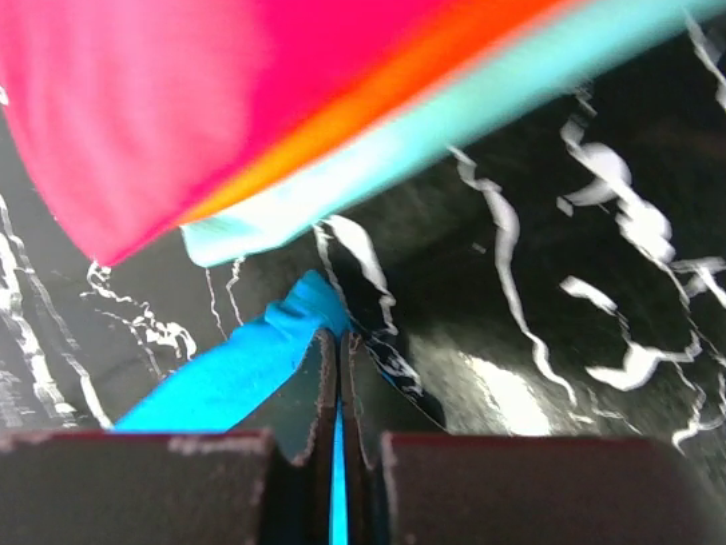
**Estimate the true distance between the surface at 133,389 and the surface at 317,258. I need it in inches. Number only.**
5.5

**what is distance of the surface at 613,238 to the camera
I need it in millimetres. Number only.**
121

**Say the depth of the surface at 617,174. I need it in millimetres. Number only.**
116

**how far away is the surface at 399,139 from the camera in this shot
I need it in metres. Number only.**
0.121

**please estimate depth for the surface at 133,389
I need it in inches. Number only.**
9.8

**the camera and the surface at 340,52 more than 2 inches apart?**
yes

